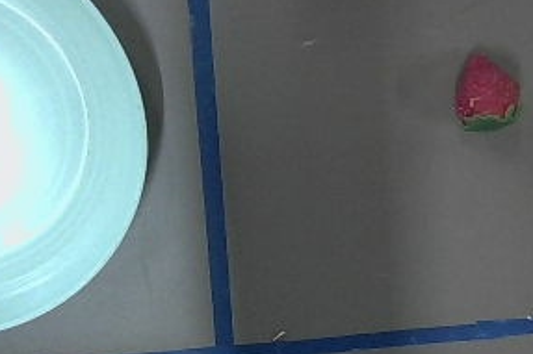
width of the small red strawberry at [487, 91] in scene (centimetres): 3
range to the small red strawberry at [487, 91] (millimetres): 406
